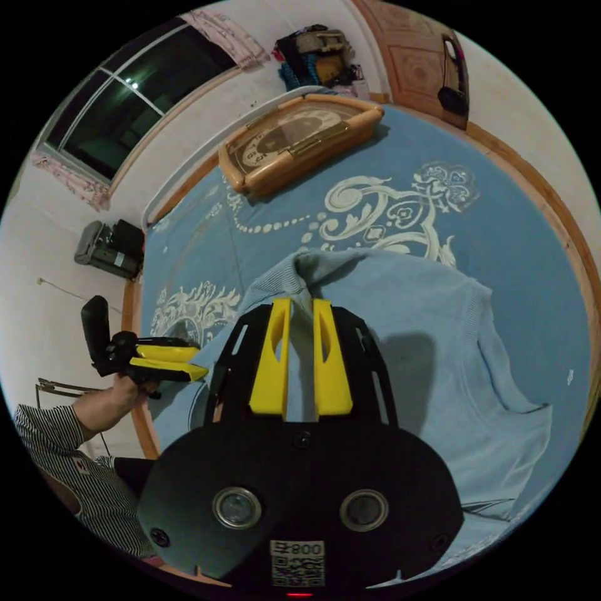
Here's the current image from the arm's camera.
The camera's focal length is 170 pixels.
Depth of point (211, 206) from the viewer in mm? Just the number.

412

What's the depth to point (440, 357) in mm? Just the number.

158

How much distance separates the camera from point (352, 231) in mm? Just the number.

234

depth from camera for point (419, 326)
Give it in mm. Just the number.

176

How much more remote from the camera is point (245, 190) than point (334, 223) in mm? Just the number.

41

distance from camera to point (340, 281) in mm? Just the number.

226

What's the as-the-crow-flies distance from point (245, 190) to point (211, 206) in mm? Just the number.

199

